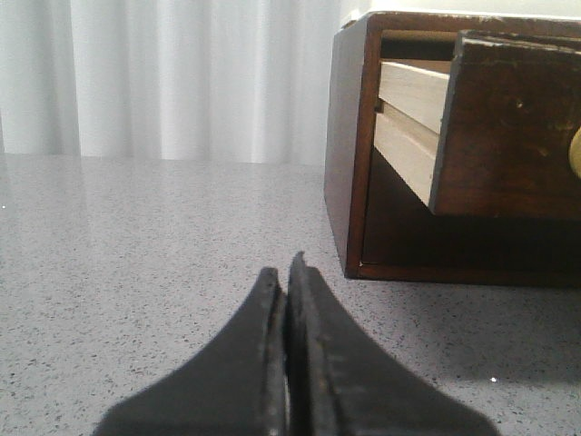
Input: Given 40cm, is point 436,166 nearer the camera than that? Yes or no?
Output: yes
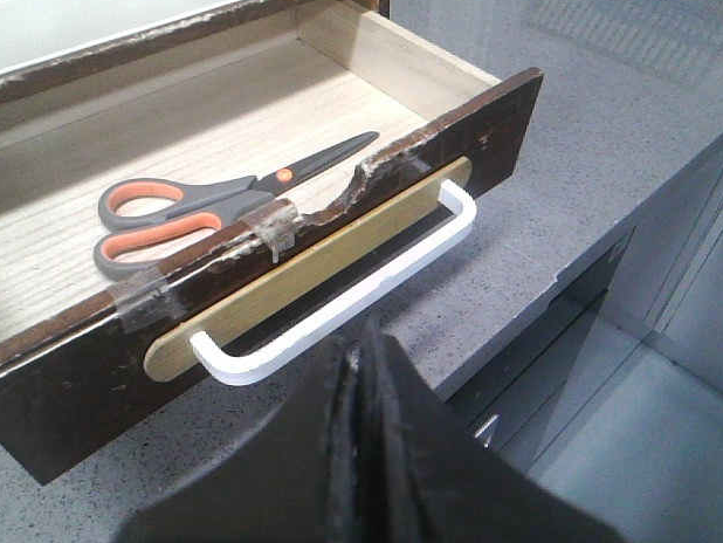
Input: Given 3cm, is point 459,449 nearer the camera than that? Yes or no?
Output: no
